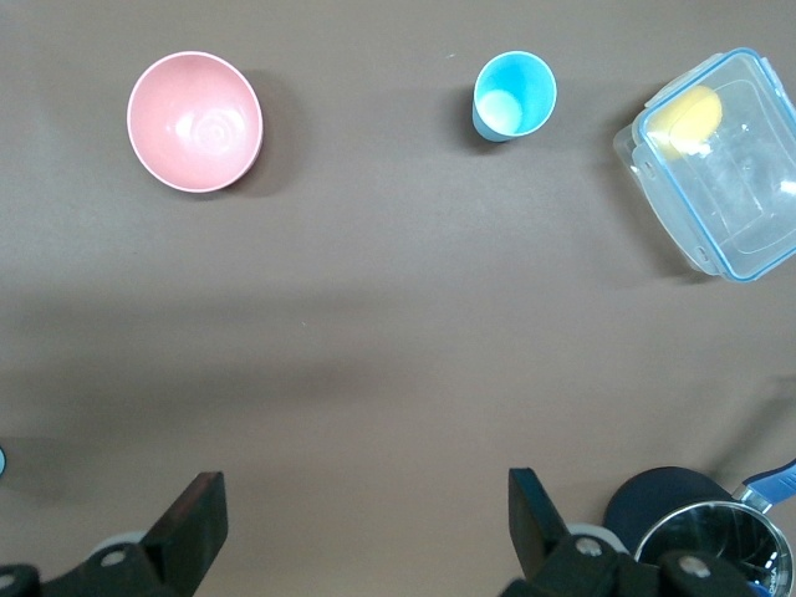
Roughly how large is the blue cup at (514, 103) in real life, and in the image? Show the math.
Actual size ≈ 9.0 cm
Edges: (514, 51), (514, 137)
Size in the image = 137 − 51 = 86 px
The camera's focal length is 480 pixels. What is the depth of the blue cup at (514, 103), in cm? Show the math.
Depth = focal length × actual size ÷ size in the image = 480 × 9.0 ÷ 86 = 50.2 cm
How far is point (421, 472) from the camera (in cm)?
58.0
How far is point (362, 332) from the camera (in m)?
0.555
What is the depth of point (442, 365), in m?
0.561
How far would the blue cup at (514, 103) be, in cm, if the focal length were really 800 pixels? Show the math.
Depth = focal length × actual size ÷ size in the image = 800 × 9.0 ÷ 86 = 83.7 cm
